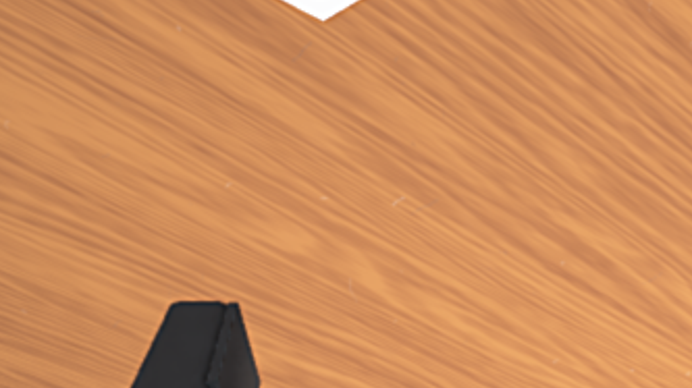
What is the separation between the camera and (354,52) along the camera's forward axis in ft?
0.726

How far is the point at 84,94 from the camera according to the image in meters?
0.243

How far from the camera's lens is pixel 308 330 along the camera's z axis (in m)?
0.302

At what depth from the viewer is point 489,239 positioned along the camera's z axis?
0.853 feet

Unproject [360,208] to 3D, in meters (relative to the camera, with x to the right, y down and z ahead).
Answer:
(0.006, 0.005, 0.258)

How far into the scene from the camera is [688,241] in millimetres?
250

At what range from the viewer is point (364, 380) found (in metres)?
0.318

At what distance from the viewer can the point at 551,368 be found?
11.82 inches

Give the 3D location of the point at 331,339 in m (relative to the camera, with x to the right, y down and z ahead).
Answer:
(-0.006, 0.061, 0.303)

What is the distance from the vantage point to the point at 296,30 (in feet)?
0.719

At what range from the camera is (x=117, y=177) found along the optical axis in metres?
0.262
